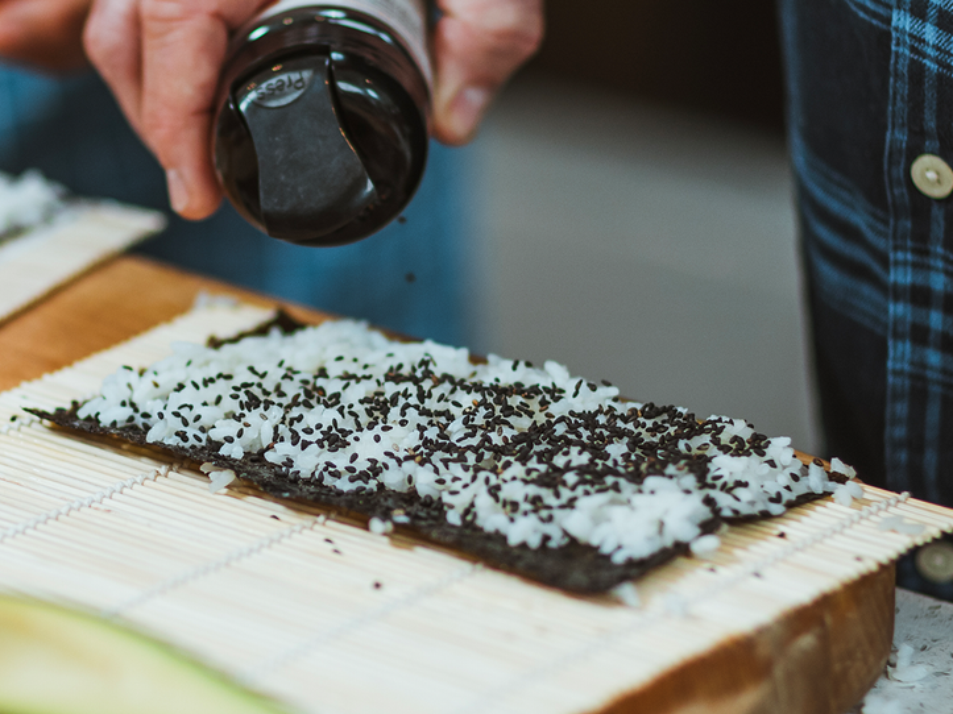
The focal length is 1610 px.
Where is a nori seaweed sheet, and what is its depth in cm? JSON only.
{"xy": [417, 509], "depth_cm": 36.5}
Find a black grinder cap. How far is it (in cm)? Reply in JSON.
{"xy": [320, 131], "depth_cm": 39.0}
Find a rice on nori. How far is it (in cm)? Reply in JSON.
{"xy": [460, 447], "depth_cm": 37.8}
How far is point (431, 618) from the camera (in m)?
0.34
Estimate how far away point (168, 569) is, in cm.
35.1
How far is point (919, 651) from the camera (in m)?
0.37
